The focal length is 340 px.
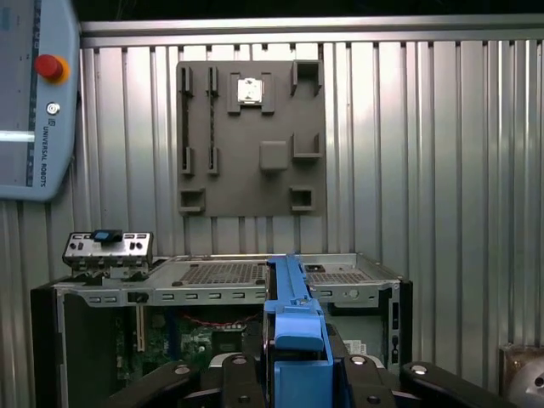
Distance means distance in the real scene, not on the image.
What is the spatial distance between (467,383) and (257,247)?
0.397 metres

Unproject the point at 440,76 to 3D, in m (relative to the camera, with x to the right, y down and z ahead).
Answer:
(0.244, -0.192, 0.482)

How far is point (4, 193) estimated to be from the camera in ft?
1.457

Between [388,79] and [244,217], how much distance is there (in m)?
0.288

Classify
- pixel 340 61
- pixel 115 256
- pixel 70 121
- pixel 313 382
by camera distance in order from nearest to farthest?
pixel 313 382 < pixel 115 256 < pixel 70 121 < pixel 340 61

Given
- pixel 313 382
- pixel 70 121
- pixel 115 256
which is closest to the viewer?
pixel 313 382

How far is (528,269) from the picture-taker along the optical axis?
495mm

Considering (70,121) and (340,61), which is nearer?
(70,121)

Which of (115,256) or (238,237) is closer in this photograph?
(115,256)

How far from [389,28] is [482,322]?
17.87 inches

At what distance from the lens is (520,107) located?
48.6cm

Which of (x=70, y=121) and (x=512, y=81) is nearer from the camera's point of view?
(x=70, y=121)

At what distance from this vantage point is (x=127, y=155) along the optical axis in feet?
1.576

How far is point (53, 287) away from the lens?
316 millimetres

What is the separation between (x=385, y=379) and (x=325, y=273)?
0.314 metres

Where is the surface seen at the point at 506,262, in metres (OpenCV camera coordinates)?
(0.348, 0.080, 0.494)

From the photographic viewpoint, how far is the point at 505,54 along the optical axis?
0.483 m

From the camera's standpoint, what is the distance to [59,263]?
1.590 feet

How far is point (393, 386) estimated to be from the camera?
107mm

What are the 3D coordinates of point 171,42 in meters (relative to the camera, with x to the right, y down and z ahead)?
(-0.143, -0.236, 0.473)

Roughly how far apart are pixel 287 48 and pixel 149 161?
0.256 metres

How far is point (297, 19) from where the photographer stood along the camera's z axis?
475 millimetres

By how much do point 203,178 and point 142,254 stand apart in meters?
0.159
